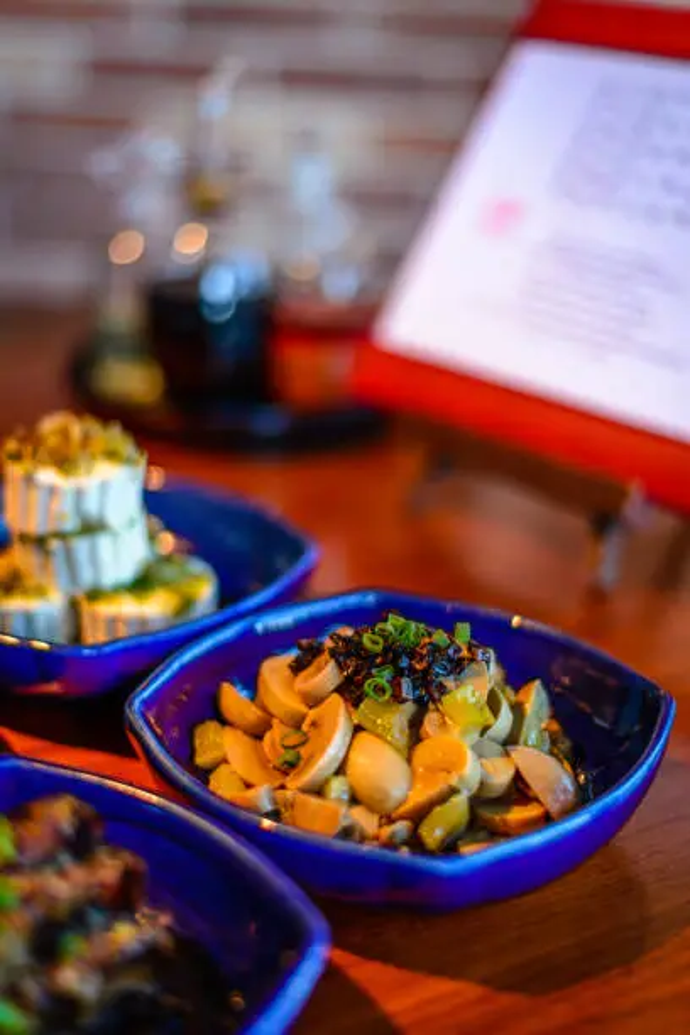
What's the z-distance of the food in dark bowl seen at (393, 739) from the camera?
about 59.6 centimetres
For this image, determine the depth of the blue bowl rim seen at (374, 853).
about 54.2 centimetres
camera to the round dark tray seen at (227, 418) distance pls
about 101.2 centimetres
How far from the camera would you say the blurred glass bottle seen at (212, 274) is?
about 103.2 centimetres
What distance is the sliced mushroom seen at (322, 744) from the camera at?
about 59.5 centimetres
Tell me how far into the scene the spot at pixel (188, 36) sits, measured from the camera.
about 136.8 centimetres
